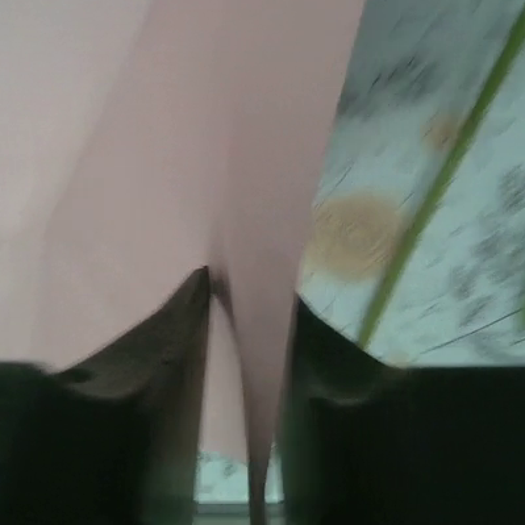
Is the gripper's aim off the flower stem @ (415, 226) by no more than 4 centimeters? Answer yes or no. no
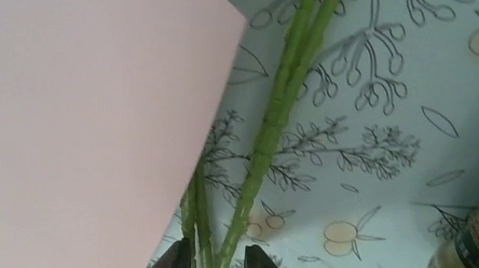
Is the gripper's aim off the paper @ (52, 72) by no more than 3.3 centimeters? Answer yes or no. no
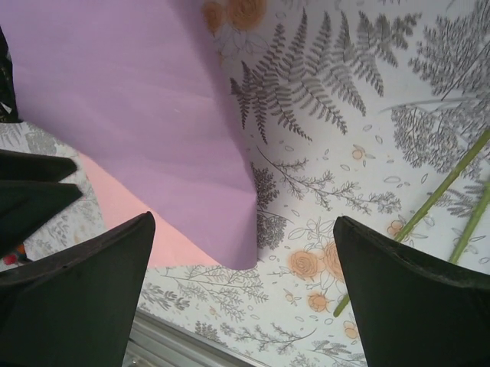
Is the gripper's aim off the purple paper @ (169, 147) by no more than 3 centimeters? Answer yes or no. no
